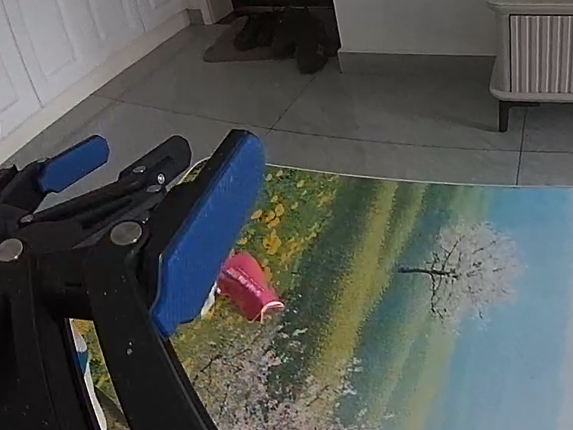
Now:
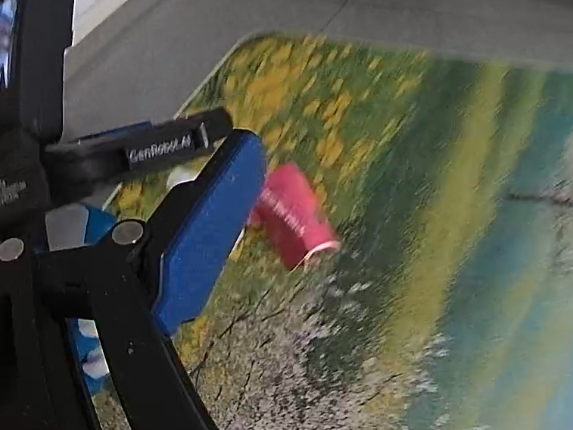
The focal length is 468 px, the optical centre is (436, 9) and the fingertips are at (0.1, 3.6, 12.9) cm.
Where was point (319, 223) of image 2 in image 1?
[269, 290]
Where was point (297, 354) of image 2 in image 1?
[259, 377]
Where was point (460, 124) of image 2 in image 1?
[367, 223]
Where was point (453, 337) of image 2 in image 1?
[365, 359]
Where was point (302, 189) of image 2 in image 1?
[255, 268]
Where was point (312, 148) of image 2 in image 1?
[259, 242]
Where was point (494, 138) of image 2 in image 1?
[390, 232]
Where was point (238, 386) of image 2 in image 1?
[218, 402]
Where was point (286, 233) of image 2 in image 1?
[247, 295]
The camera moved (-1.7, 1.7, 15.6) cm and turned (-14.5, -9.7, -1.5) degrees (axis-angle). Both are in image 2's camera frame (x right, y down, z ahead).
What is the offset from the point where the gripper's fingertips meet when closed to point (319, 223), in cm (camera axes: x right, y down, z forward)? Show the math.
Match in image 1: (269, 290)
Lens distortion: too large to triangulate
Depth ~ 27.3 cm
Right of the camera ~ -7.5 cm
Down from the camera ~ 13.8 cm
Offset = (right, down, depth) - fingertips = (-7.5, 13.8, 27.3) - (0.1, 3.6, 12.9) = (-7.6, 10.2, 14.4) cm
Would closing now pinch that exact spot? no
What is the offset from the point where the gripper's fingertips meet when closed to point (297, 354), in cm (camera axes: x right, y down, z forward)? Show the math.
Match in image 1: (259, 377)
Lens distortion: too large to triangulate
Depth ~ 21.4 cm
Right of the camera ~ -8.3 cm
Down from the camera ~ 20.6 cm
Offset = (right, down, depth) - fingertips = (-8.3, 20.6, 21.4) - (0.1, 3.6, 12.9) = (-8.4, 17.0, 8.5) cm
Would closing now pinch that exact spot? no
